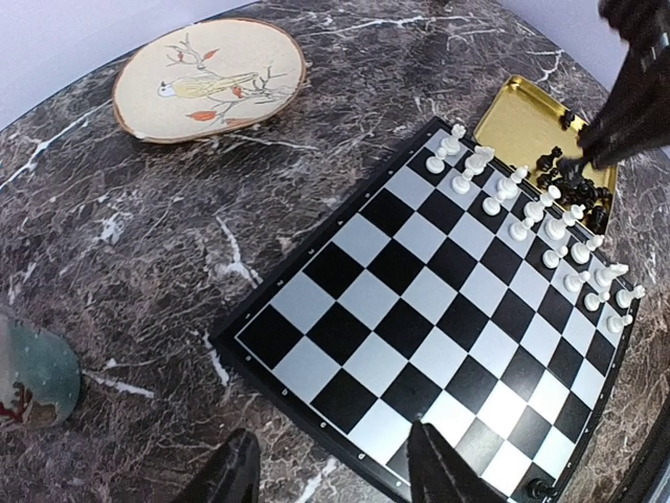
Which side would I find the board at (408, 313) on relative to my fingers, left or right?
Right
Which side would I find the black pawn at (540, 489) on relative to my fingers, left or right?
Right
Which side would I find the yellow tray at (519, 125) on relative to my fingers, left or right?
Right
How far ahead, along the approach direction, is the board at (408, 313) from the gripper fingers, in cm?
14.0 cm
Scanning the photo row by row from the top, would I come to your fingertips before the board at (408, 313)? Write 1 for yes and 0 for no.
0
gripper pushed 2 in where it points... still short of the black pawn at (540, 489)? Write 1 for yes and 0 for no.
0
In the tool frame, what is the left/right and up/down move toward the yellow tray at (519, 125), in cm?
Right by 21.6 cm; up by 7.7 cm
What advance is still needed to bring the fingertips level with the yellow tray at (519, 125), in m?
0.318 m
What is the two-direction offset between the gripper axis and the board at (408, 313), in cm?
Right by 5.3 cm; down by 4.8 cm
